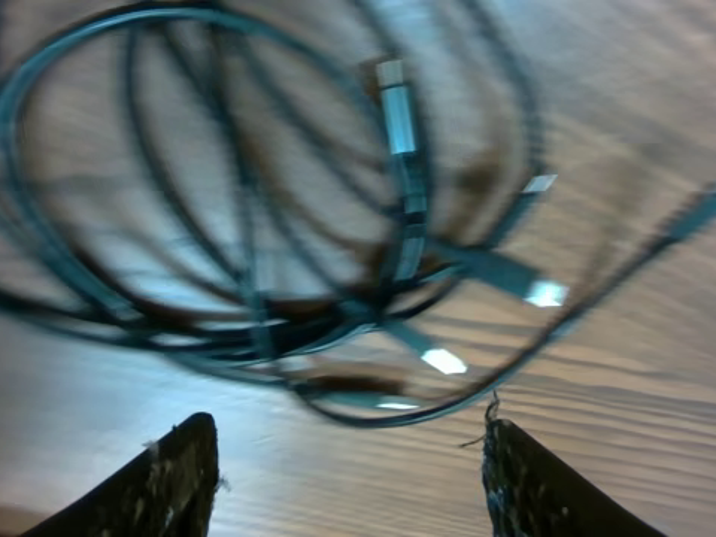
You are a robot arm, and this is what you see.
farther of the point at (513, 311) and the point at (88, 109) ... The point at (513, 311).
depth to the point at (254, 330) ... 19.9 cm.
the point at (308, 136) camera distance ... 16.7 cm.
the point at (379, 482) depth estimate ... 24.5 cm.
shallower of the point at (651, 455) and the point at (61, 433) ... The point at (61, 433).
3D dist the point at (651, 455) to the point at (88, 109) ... 30.0 cm.
